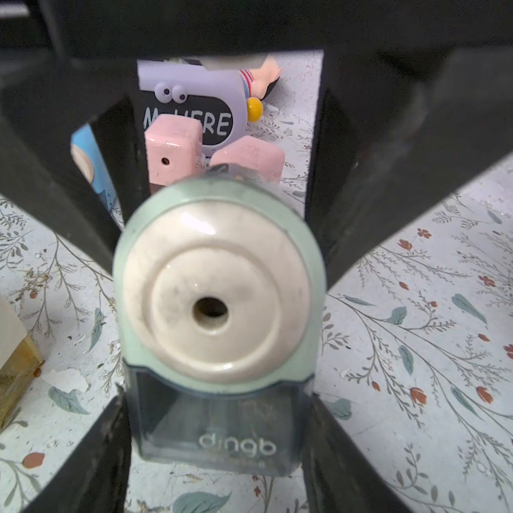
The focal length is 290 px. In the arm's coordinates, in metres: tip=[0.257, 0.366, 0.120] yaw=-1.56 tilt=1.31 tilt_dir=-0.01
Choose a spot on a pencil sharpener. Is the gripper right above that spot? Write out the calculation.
Pencil sharpener: at (216, 289)
Where the gripper would land: (217, 415)
Gap right in the image ≈ -0.003 m
Gap up in the image ≈ 0.005 m
Image right, in the arm's axes = (cos(yaw), sin(yaw)) = (cos(-1.56), sin(-1.56)) = (0.011, -1.000)
Image up, in the arm's axes = (-sin(yaw), cos(yaw)) = (1.000, 0.011)
Move = gap right × image right + gap up × image up = -0.003 × (0.011, -1.000) + 0.005 × (1.000, 0.011) = (0.005, 0.003) m
New position = tip + move = (0.257, 0.366) + (0.005, 0.003) = (0.262, 0.369) m
Length of the move = √(0.005² + 0.003²) = 0.006 m
Lined up (within 0.02 m)? 0.006 < 0.02, so yes
